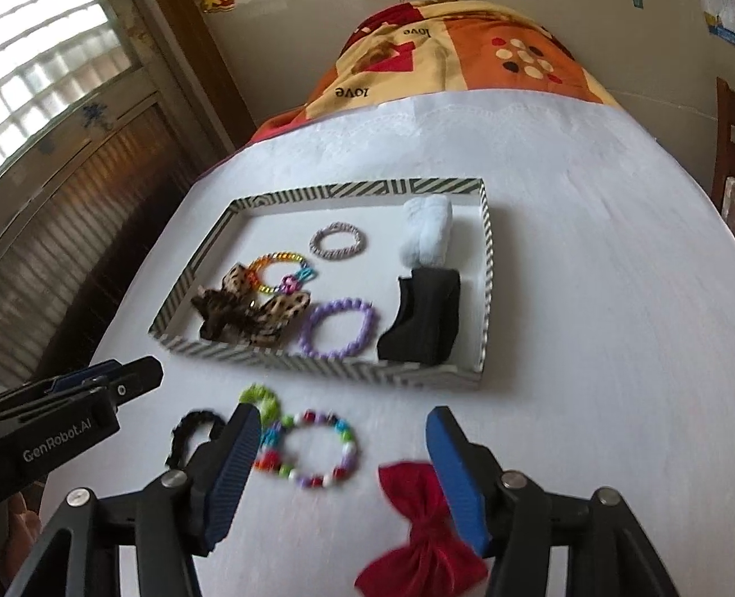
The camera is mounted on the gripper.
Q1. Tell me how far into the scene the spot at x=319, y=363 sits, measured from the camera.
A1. 10 in

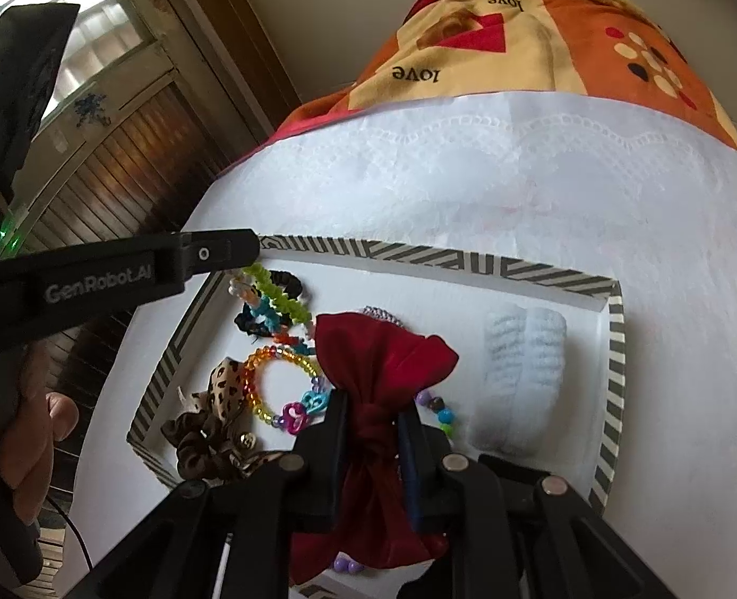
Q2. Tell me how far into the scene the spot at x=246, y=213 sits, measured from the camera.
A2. 14 in

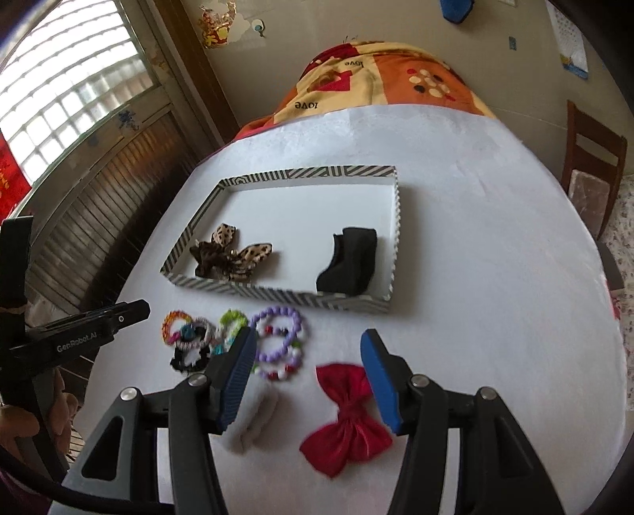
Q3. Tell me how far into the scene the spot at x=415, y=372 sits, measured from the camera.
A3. 8 in

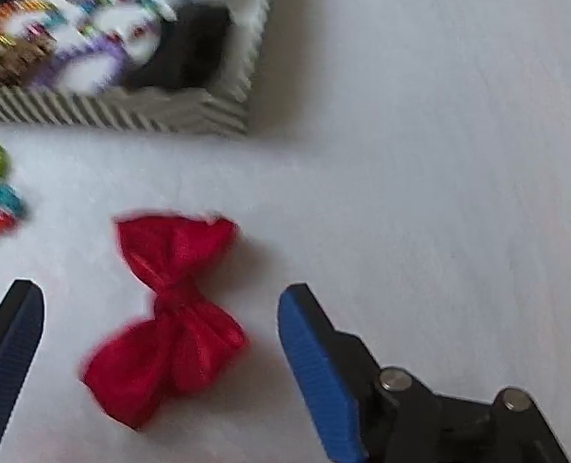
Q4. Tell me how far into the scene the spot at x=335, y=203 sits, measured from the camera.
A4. 10 in

